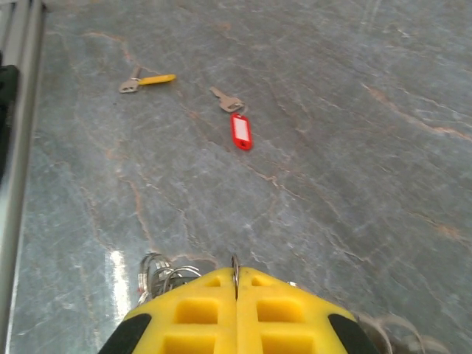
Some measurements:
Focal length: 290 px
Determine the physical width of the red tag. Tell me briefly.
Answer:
Measured across, the red tag comes to 2.0 cm.
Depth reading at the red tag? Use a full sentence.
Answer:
The distance from the camera to the red tag is 31.1 cm.
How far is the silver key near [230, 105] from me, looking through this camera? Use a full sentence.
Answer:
The camera sees the silver key near [230, 105] at a depth of 33.4 cm.
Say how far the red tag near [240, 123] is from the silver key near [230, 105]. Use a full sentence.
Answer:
The direct distance between the red tag near [240, 123] and the silver key near [230, 105] works out to 3.6 cm.
